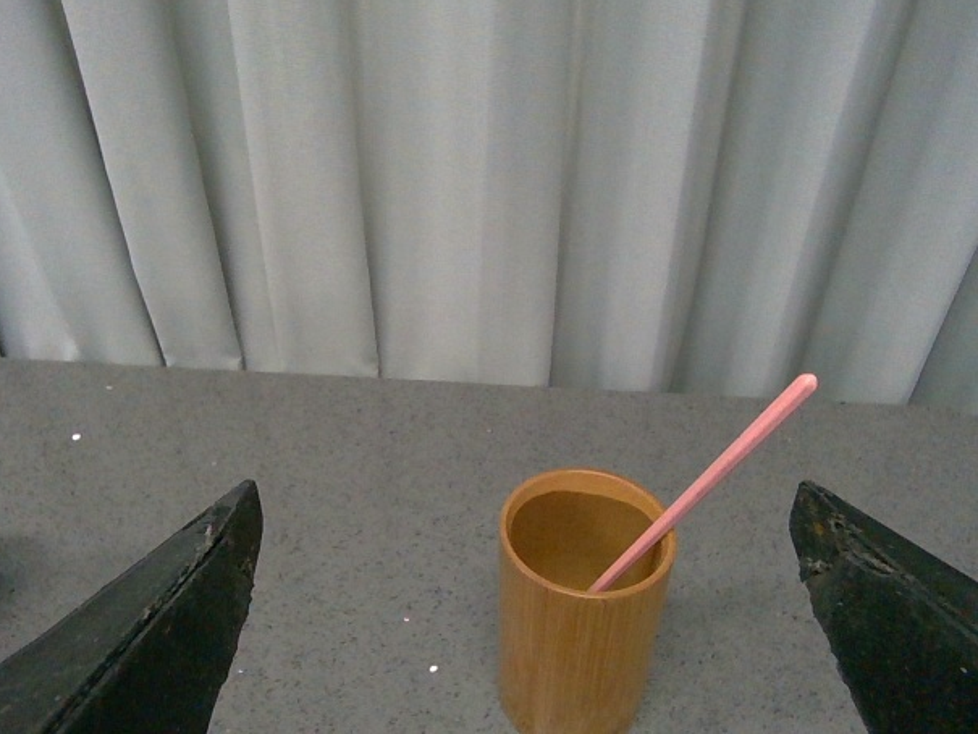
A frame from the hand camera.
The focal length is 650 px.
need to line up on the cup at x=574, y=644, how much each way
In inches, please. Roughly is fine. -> The in-plane displacement between the gripper axis and the cup at x=574, y=644 amounts to 2 inches right and 8 inches down.
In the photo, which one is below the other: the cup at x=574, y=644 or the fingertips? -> The cup at x=574, y=644 appears below the fingertips in the photo.
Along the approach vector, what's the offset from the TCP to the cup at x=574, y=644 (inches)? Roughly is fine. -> For the fingertips to be even with the cup at x=574, y=644, the arm must advance 4 inches.
